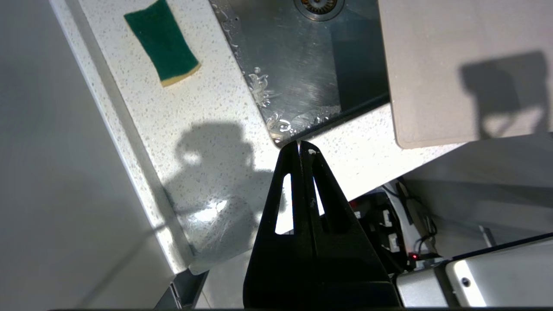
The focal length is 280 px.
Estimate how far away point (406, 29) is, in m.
0.40
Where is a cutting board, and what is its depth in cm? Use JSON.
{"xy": [458, 65], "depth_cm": 40.3}
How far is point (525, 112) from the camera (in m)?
0.41
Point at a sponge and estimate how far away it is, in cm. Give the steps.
Pixel: (162, 41)
Edge pixels: (145, 51), (181, 32)
Apparent span = √((181 - 145)² + (51 - 32)²) = 41 px
Real span ≈ 5.0 cm
Distance = focal length × real span / apparent span = 280 × 5.0 / 41 = 34.1 cm
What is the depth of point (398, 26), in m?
0.40
